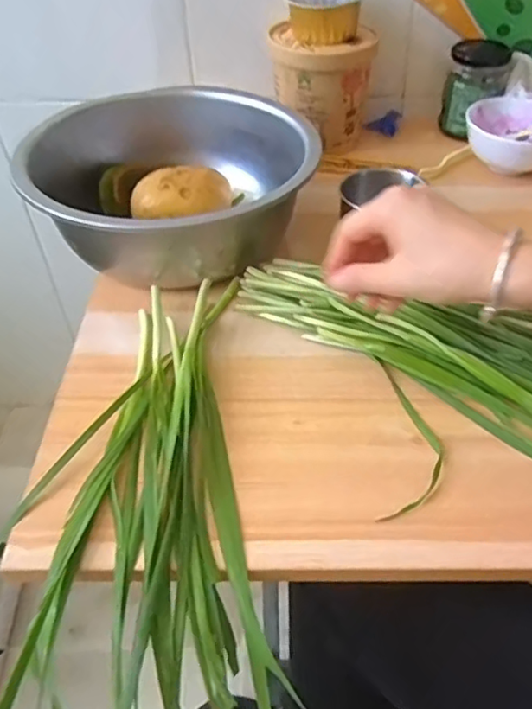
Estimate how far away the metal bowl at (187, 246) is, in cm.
55.4
